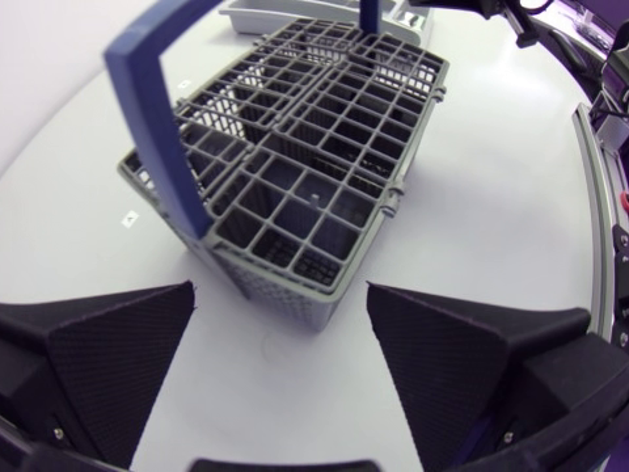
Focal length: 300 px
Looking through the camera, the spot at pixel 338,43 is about 19.5 cm away.
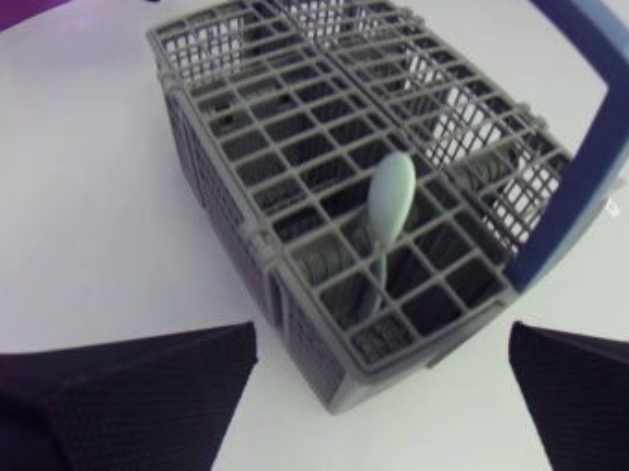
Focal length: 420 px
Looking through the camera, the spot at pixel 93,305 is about 24.6 cm away.
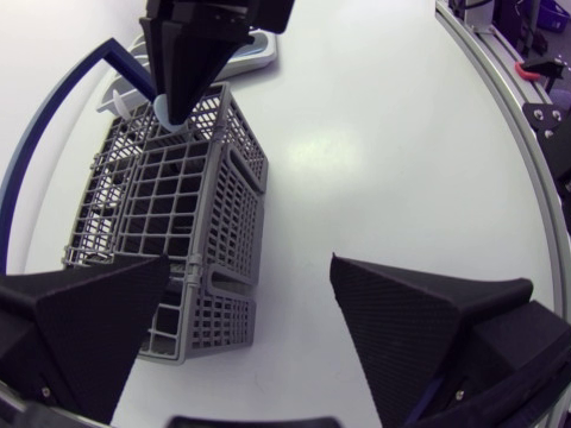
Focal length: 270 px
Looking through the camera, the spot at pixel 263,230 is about 27.7 cm away.
